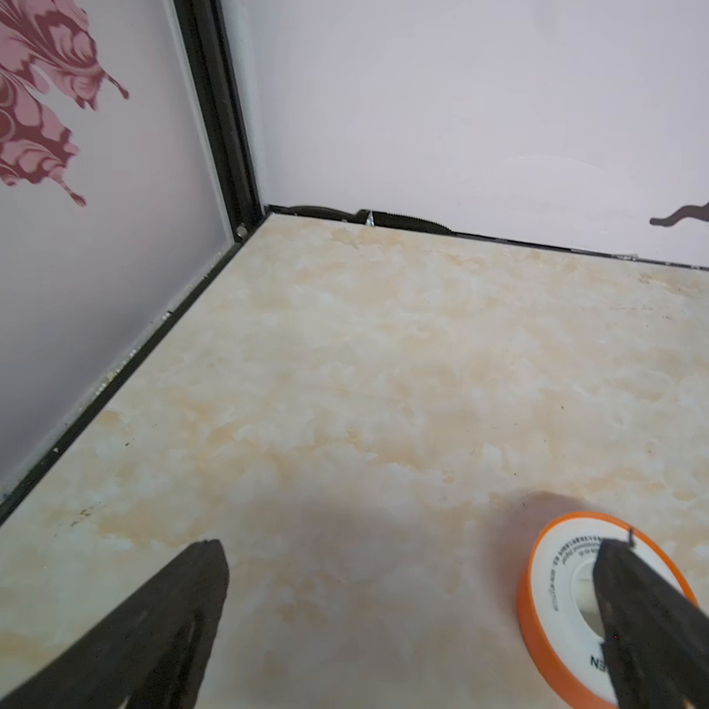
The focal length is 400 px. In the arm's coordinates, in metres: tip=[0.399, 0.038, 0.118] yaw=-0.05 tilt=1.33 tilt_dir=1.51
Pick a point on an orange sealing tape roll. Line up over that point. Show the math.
Orange sealing tape roll: pixel (559, 614)
Going straight down, the gripper lands at: (388, 678)
Offset right in the picture ~ 0.071 m
Offset up in the picture ~ 0.019 m
Picture right, in the arm's axes = (cos(yaw), sin(yaw)) = (cos(-0.05), sin(-0.05)) = (0.999, -0.050)
Picture up, in the arm's axes = (-sin(yaw), cos(yaw)) = (0.050, 0.999)
Move = offset right * picture right + offset up * picture up = 0.071 * (0.999, -0.050) + 0.019 * (0.050, 0.999) = (0.072, 0.015) m
Goal = tip + move = (0.399, 0.038) + (0.072, 0.015) = (0.471, 0.053) m
Length of the move = sqrt(0.072**2 + 0.015**2) = 0.074 m
Lined up to begin with (within 0.02 m)? 0.074 >= 0.02, so no
